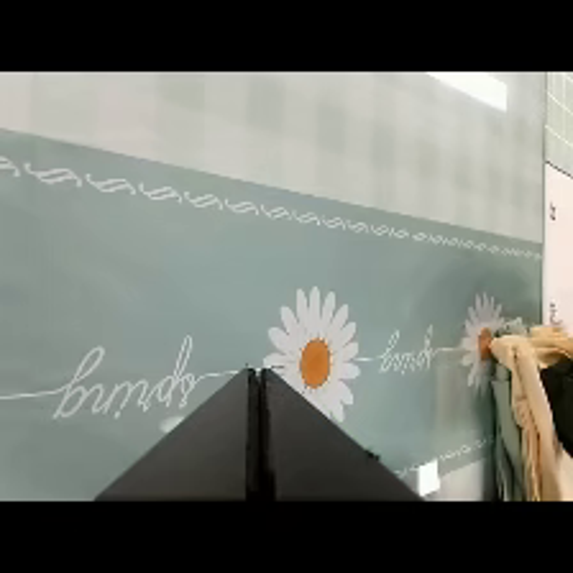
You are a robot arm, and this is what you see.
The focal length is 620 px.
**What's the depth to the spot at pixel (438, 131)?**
About 0.630 m.

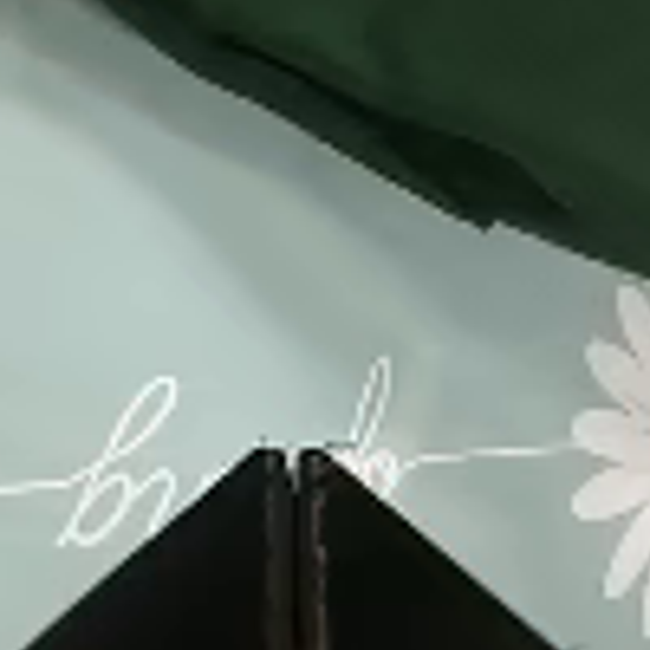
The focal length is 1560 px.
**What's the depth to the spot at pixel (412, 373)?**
About 0.400 m.

